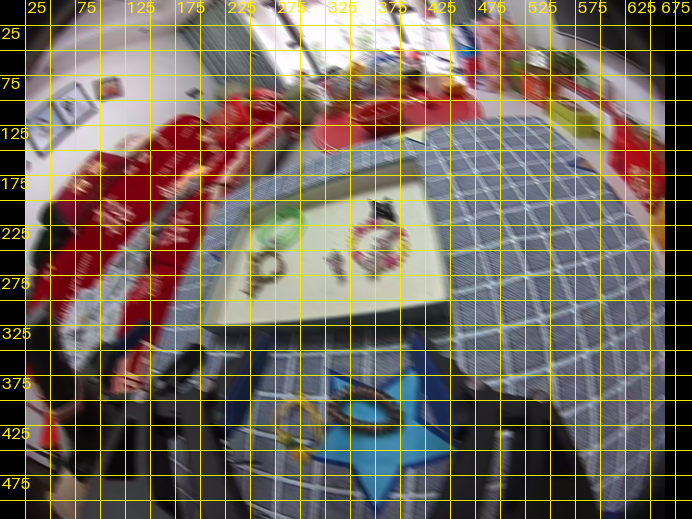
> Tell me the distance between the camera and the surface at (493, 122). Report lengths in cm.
32.0 cm
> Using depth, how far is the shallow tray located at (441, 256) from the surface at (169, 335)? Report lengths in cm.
43.7 cm
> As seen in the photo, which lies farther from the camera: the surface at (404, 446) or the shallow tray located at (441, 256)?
The shallow tray located at (441, 256)
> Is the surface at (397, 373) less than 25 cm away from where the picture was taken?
Yes
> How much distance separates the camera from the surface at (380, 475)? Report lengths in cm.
14.0 cm
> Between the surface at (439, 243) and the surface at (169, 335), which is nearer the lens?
The surface at (439, 243)
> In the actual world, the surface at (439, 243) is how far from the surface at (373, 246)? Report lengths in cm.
6.8 cm
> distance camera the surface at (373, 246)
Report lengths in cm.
24.7 cm
